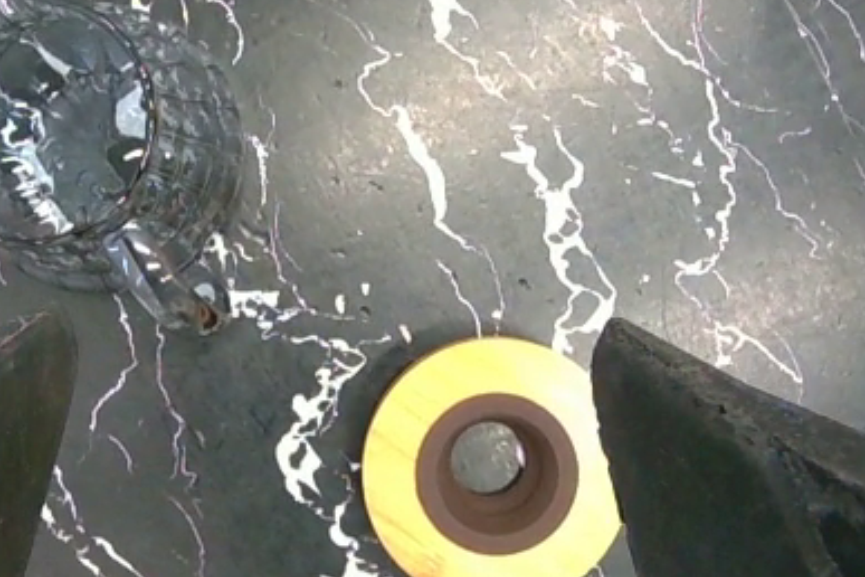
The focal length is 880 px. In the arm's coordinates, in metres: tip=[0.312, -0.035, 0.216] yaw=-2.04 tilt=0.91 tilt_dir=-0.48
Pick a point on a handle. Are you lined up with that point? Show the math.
Handle: at (184, 298)
Spot straight below the gripper: (330, 294)
Error right in the image ≈ -0.046 m
Error up in the image ≈ 0.002 m
Image right, in the arm's axes = (cos(yaw), sin(yaw)) = (cos(-2.04), sin(-2.04)) = (-0.452, -0.892)
Image up, in the arm's axes = (-sin(yaw), cos(yaw)) = (0.892, -0.452)
Move = error right * image right + error up * image up = -0.046 * (-0.452, -0.892) + 0.002 * (0.892, -0.452) = (0.023, 0.040) m
Target = tip + move = (0.312, -0.035) + (0.023, 0.040) = (0.335, 0.005) m
Distance to move = sqrt(0.023^2 + 0.040^2) = 0.046 m
Lined up (within 0.02 m)? 0.046 >= 0.02, so no
